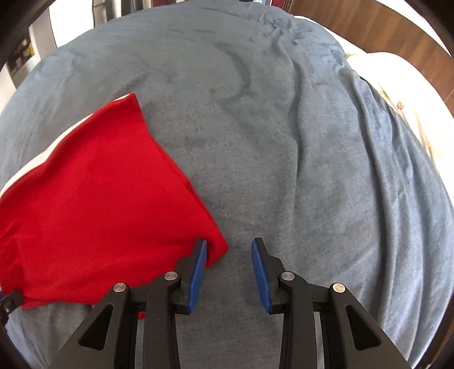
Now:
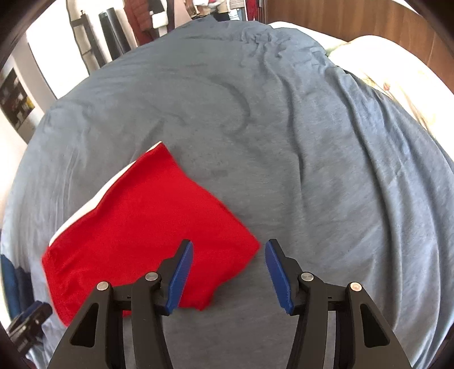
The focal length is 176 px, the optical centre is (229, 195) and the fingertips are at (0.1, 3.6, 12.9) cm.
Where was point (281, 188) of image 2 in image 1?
[270, 178]
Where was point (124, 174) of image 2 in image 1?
[81, 125]
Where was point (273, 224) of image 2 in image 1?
[252, 222]
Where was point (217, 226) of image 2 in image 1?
[178, 211]
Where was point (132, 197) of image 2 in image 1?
[87, 156]
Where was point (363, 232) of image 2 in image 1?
[358, 254]
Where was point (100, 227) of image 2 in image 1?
[47, 188]
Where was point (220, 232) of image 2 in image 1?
[180, 220]
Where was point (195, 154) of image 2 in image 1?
[171, 114]
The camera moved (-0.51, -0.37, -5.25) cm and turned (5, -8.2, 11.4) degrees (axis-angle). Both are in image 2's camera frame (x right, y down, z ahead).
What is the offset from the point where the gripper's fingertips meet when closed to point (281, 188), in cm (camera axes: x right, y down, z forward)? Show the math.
In image 1: (270, 178)
Lens distortion: small
Without the rotation = (270, 178) rotated by (-5, 8.2, -11.4) degrees = (294, 182)
Shift in x = 294 - 281 = 13 px
Pixels from centre = 294 - 229 = 65 px
Depth = (focal length * move right - pixels from centre * move ahead) / shift = (176 * (-0.51) - 65 * (-5.25)) / 13 = (-89.76 - (-341.25)) / 13 = 251.49 / 13 = 19.3 cm
Right of the camera ~ 5.9 cm
Down from the camera ~ -0.7 cm
From the fingertips = (right, down, depth) - fingertips = (5.9, -0.7, 19.3) - (0.1, 3.6, 12.9) = (5.8, -4.3, 6.4) cm
If I closed now, would that point be between the fingertips? no
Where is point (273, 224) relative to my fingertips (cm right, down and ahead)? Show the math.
In image 1: (252, 222)
Lens distortion: too large to triangulate
Estimated depth ~ 18.5 cm
Right of the camera ~ 4.8 cm
Down from the camera ~ 3.1 cm
From the fingertips = (right, down, depth) - fingertips = (4.8, 3.1, 18.5) - (0.1, 3.6, 12.9) = (4.7, -0.5, 5.6) cm
If I closed now, would that point be between the fingertips? no
